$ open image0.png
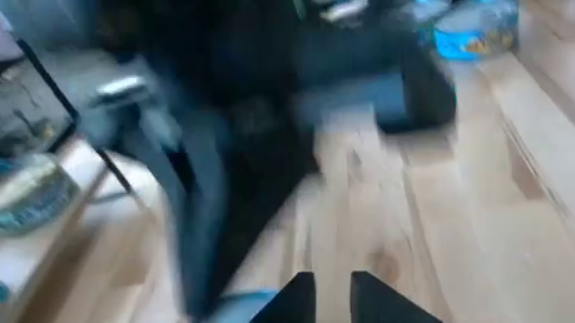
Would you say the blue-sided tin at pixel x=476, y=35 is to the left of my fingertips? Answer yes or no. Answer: no
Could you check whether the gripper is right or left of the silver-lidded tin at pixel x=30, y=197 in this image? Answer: right
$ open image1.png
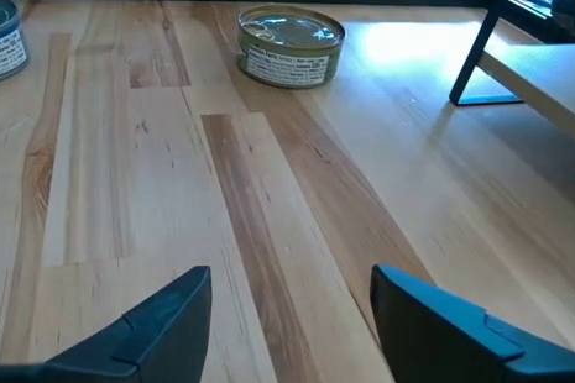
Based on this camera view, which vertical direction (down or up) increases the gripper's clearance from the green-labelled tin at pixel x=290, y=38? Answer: down
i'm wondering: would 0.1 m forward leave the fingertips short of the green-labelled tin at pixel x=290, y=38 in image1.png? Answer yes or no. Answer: yes
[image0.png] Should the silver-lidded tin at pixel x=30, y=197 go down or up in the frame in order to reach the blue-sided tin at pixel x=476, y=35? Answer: up
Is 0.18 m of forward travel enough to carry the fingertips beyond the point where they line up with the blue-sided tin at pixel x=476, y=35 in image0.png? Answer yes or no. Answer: no
